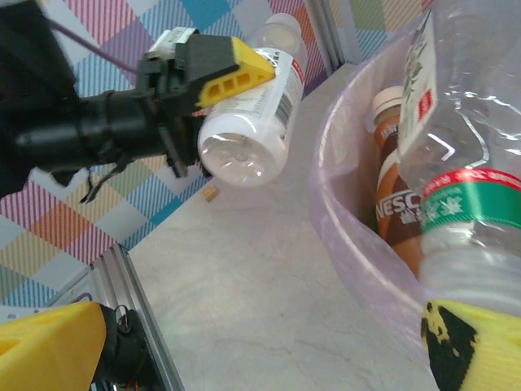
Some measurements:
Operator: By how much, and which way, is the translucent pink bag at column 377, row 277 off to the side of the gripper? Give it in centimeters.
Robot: 4.9cm to the right, more or less.
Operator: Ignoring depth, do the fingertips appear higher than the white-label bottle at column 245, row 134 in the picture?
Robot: No.
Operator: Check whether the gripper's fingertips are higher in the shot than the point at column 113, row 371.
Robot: Yes.
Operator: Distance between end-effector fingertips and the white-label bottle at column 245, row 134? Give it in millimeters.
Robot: It's 143mm.
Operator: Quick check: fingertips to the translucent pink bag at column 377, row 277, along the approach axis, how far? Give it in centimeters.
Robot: It's 3.8cm.
